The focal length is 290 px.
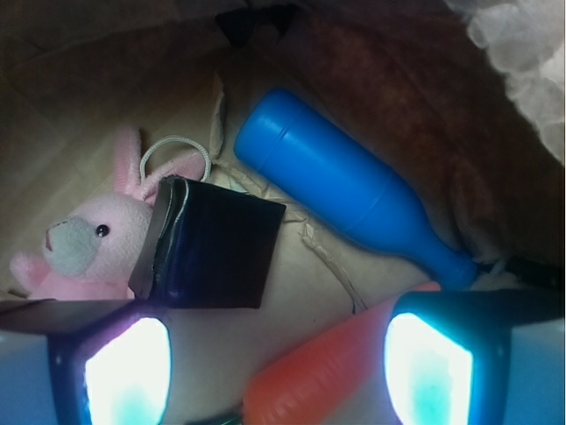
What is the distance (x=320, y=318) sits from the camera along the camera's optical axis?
0.130m

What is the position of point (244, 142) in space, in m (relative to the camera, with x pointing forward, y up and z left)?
(0.106, 0.027, 0.009)

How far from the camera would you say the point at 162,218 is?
93 mm

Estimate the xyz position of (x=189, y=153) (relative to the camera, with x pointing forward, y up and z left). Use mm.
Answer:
(121, 26, 33)

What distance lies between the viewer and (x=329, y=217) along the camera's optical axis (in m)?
0.111

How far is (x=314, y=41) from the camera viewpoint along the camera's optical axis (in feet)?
0.386

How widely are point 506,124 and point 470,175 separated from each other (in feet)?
0.103

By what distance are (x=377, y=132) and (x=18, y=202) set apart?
159 millimetres

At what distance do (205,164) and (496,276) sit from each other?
12.7 centimetres

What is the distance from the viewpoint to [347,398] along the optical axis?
0.373 feet

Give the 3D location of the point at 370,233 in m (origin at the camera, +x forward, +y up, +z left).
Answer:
(0.109, -0.006, -0.038)

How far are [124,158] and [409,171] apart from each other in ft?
0.411

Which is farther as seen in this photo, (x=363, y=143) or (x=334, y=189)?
(x=363, y=143)

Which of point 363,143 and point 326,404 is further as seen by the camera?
point 363,143

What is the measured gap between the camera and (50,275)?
9.6 cm

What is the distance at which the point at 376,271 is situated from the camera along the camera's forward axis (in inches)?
5.19

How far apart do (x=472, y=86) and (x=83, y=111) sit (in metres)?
0.149

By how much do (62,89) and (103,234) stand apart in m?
0.064

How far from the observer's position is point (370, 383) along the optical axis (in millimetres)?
125

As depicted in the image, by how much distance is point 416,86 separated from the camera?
0.112 metres

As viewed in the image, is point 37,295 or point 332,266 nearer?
point 37,295
